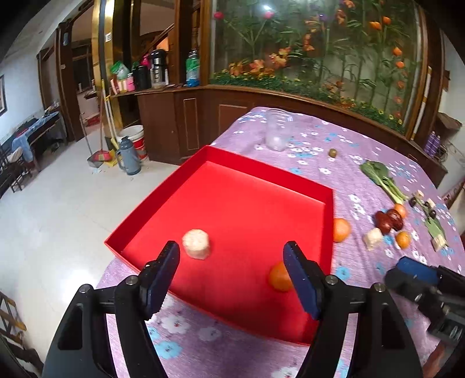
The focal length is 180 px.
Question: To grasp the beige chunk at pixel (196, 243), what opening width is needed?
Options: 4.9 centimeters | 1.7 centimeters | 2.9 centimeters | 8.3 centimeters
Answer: 2.9 centimeters

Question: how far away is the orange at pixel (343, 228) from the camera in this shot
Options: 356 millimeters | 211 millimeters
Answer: 211 millimeters

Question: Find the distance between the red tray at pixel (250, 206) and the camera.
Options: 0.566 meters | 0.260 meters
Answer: 0.260 meters

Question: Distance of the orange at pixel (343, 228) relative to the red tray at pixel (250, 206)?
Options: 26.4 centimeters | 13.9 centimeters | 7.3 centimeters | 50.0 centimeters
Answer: 13.9 centimeters

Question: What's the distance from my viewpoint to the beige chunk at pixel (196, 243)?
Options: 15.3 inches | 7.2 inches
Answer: 7.2 inches

